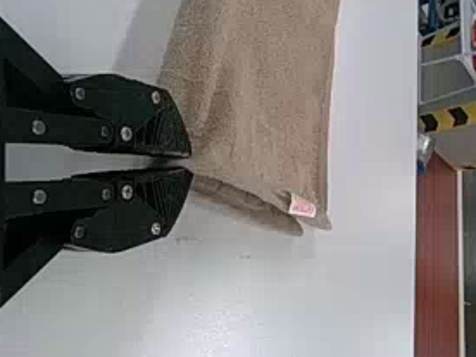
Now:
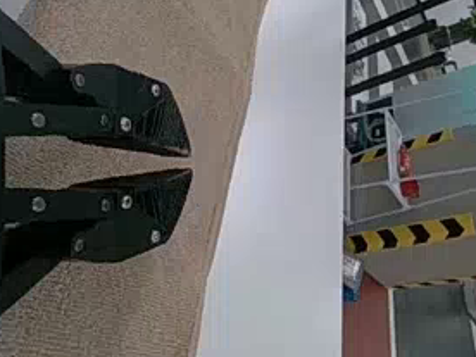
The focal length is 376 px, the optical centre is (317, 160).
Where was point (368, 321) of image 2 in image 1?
[436, 196]
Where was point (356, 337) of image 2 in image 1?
[425, 207]
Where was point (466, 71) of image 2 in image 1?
out of view
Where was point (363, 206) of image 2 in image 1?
[433, 84]
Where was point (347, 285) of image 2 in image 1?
[419, 159]
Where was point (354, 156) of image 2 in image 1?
[425, 38]
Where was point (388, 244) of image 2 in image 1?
[459, 121]
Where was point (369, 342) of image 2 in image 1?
[437, 213]
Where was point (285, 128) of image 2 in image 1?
out of view
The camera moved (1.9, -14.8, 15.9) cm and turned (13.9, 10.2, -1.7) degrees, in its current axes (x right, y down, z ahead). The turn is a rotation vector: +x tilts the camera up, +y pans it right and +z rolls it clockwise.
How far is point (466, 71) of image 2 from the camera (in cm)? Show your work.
Match in image 1: out of view, so can't triangulate
Depth ≈ 266.1 cm
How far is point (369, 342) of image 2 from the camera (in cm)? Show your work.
Match in image 1: (437, 213)
Lens distortion: small
Corrected for the turn = (437, 213) rotated by (-13.9, -10.2, 1.7) degrees = (369, 310)
Shift in y = 310 - 342 = -32 px
Pixels from centre = 310 - 160 = 150 px
Depth = (focal length · move down - pixels from centre · move ahead) / shift = (376 · (-14.8) - 150 · 15.9) / (-32) = (-5564.8 - 2385) / (-32) = -7949.8 / (-32) = 248.4 cm
